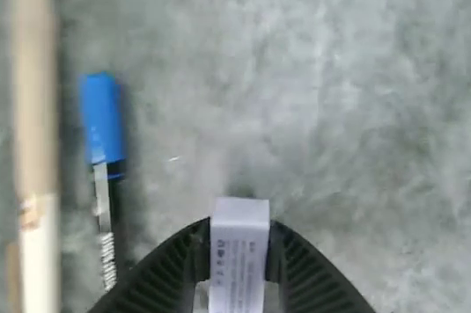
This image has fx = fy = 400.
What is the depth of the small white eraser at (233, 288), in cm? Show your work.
True span: about 1.6 cm
Edge pixels: (209, 288), (263, 290)
Span in pixels = sqrt((263 - 209)^2 + (290 - 288)^2) = 54 px
Depth = focal length * true span / span in pixels = 400 * 1.6 / 54 = 11.9 cm
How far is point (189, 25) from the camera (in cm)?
11.5
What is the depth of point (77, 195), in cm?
13.3
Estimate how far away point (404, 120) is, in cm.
12.2
